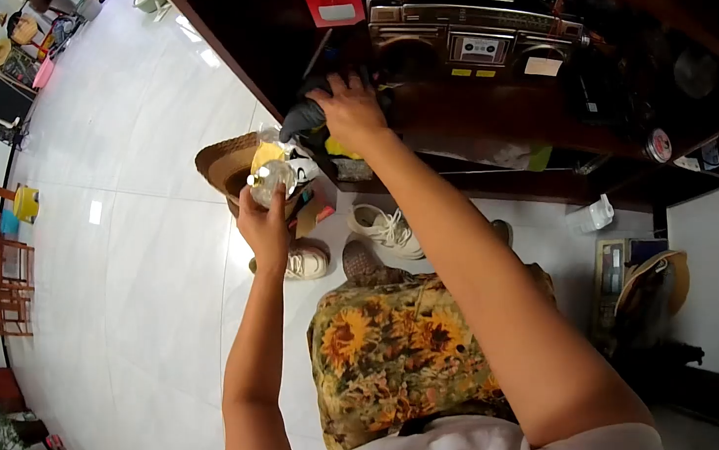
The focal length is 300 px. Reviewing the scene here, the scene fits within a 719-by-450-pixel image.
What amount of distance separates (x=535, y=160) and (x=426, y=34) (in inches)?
17.73

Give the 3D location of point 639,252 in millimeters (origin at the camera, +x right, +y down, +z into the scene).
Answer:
(906, 123, 666)

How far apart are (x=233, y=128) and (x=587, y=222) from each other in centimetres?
130.3

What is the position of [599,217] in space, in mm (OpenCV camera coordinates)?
(663, -2, 643)

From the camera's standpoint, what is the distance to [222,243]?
3.436ft

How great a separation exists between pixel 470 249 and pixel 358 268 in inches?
24.76

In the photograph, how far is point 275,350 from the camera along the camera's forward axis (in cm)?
41.7

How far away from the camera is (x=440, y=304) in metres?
0.395

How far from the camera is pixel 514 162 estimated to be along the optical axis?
0.654 meters

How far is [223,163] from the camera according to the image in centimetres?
72.8

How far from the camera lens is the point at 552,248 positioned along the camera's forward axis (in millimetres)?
835

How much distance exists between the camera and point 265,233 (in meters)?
0.415

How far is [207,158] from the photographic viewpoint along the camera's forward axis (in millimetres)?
714

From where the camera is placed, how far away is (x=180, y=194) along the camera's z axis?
3.632 feet

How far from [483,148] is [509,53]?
29.2 centimetres

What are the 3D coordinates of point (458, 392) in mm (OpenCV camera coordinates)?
(136, 242, 367)

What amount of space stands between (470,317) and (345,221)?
699 millimetres
